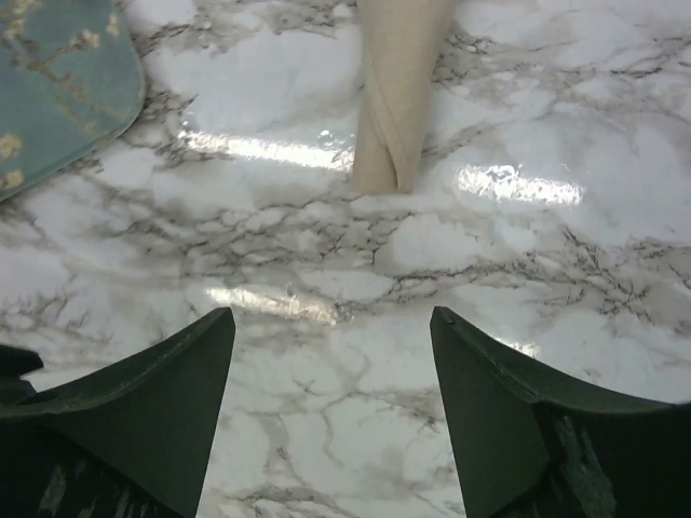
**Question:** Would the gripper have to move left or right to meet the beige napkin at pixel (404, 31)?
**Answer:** Right

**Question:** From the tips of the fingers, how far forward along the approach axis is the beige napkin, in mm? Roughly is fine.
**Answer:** 201 mm

